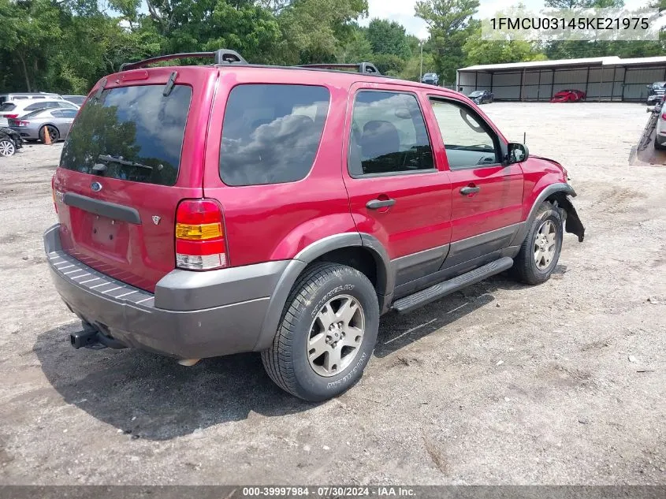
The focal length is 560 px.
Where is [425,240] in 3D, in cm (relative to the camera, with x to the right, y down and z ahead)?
(65, -7, 394)

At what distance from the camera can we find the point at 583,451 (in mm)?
2955

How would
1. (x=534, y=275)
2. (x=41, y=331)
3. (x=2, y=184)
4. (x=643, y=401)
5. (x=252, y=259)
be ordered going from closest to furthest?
1. (x=252, y=259)
2. (x=643, y=401)
3. (x=41, y=331)
4. (x=534, y=275)
5. (x=2, y=184)

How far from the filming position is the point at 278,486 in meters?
2.71

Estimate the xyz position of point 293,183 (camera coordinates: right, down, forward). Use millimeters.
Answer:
(-219, -368, 3084)

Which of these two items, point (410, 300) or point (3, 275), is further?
point (3, 275)

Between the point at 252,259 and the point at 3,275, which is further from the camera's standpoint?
the point at 3,275

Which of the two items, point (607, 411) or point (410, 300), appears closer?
point (607, 411)

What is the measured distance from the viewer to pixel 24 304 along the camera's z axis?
5.03m

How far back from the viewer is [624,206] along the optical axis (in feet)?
29.4

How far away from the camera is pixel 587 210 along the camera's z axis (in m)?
8.77

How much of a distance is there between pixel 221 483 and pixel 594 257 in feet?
17.2

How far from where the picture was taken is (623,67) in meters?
50.7

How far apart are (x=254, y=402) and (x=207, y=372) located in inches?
21.7

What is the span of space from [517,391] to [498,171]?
1.88 meters

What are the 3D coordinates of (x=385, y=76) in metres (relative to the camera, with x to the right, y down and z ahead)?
(0.38, -1.23, 3.95)

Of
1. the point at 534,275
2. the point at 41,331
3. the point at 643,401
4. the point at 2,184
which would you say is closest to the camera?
the point at 643,401

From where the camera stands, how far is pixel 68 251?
364cm

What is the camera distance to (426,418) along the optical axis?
326 cm

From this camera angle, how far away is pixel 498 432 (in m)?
3.12

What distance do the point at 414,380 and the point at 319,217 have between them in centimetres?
133

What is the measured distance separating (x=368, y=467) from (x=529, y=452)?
87 cm

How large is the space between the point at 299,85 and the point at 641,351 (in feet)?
10.2
